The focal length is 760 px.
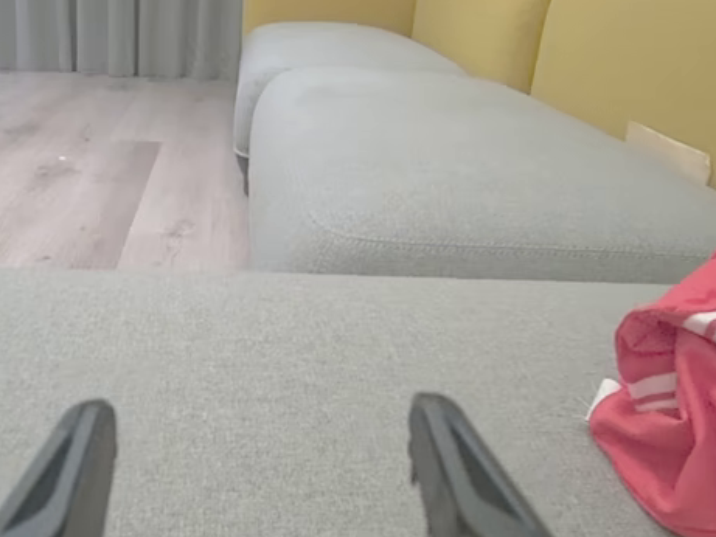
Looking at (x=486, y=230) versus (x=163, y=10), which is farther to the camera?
(x=163, y=10)

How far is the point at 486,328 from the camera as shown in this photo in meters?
0.459

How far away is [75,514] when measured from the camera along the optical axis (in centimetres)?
8.1

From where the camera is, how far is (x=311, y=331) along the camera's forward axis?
1.411ft

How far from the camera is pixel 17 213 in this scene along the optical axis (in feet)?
5.648

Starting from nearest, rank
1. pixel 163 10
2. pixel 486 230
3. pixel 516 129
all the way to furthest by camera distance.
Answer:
pixel 486 230 → pixel 516 129 → pixel 163 10

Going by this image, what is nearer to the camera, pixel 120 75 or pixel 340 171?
pixel 340 171

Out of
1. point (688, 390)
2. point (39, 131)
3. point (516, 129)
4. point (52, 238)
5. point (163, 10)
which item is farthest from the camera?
point (163, 10)

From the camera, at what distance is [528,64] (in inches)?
73.65

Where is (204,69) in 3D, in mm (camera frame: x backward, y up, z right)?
(-3881, 1003, -779)

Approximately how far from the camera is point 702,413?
301 millimetres

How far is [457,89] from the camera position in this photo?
148.5 cm

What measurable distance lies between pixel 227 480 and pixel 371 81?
1.235m

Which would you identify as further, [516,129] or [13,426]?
[516,129]

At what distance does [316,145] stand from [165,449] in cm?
76.1

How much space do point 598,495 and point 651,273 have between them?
0.524 metres

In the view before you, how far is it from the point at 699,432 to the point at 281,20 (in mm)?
2872

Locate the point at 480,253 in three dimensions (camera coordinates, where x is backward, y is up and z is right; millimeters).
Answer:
(-763, 13, 117)

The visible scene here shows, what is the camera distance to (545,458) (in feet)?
1.098

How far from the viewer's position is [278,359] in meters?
0.391

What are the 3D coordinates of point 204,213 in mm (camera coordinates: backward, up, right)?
(-1862, 136, -379)

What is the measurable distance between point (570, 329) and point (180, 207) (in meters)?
1.546

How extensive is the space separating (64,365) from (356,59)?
167.9 centimetres
